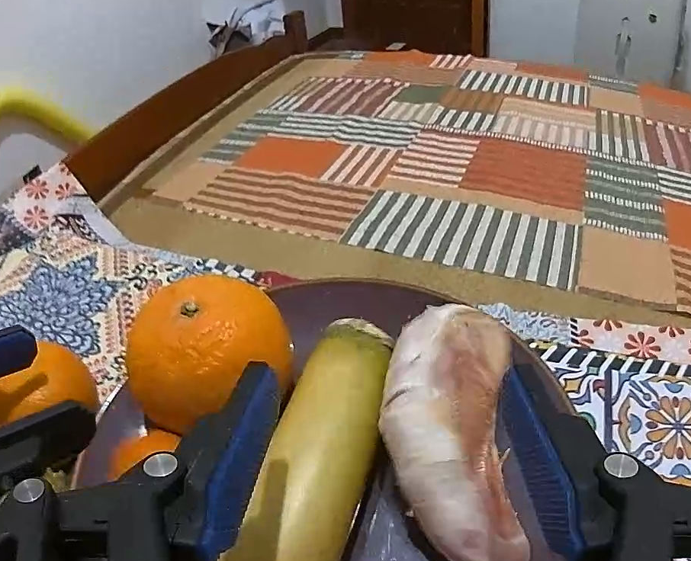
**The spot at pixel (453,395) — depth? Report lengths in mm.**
158 mm

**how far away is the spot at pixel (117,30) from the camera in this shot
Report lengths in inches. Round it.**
50 in

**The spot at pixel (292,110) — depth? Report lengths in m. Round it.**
0.92 m

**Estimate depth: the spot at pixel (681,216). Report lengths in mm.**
540 mm

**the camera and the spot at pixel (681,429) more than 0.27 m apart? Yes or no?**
No

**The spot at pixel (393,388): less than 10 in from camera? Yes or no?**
Yes

